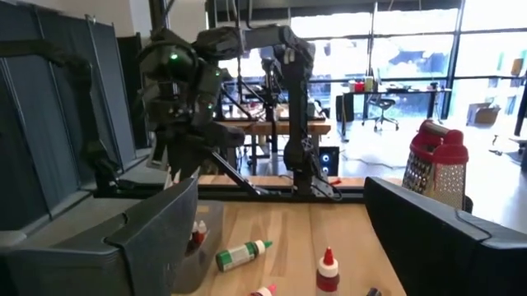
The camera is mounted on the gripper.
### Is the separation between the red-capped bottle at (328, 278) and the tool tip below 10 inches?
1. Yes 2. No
2

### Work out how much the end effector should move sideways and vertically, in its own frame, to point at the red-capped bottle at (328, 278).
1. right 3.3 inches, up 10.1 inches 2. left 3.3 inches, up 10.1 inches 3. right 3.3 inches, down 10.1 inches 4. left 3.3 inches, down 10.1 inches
3

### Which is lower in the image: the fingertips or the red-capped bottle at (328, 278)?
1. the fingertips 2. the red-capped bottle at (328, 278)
2

